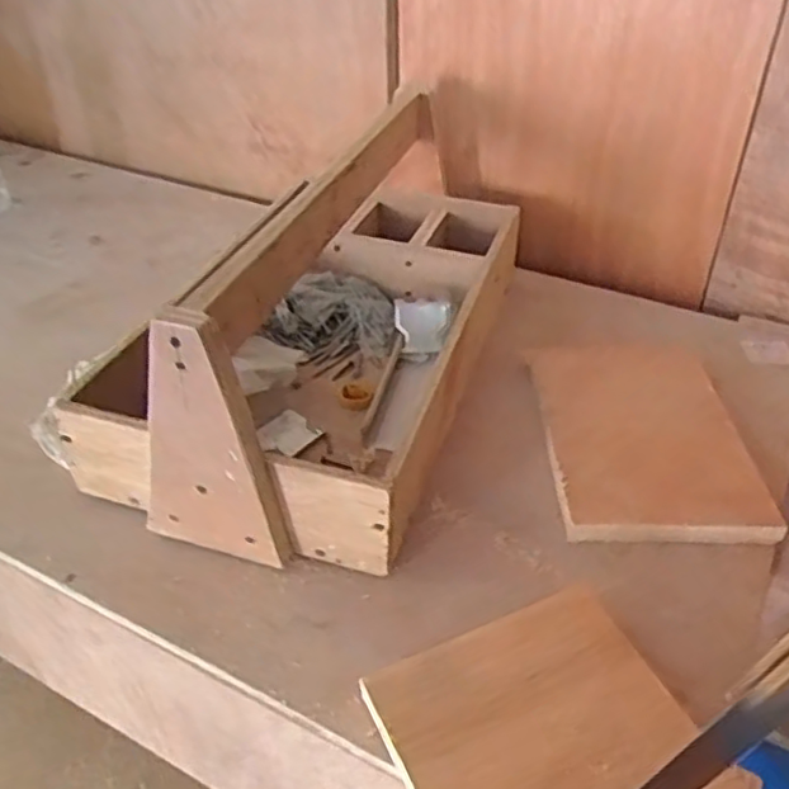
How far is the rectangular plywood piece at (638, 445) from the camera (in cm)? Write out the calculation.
Edge pixels: (524, 355), (782, 539)
Physical span ≈ 28.1 cm
Span in pixels = sqrt((782 - 524)^2 + (539 - 355)^2) = 317 px
Focal length ≈ 770 px
Depth = focal length * physical span / span in pixels = 770 * 28.1 / 317 = 68.3 cm
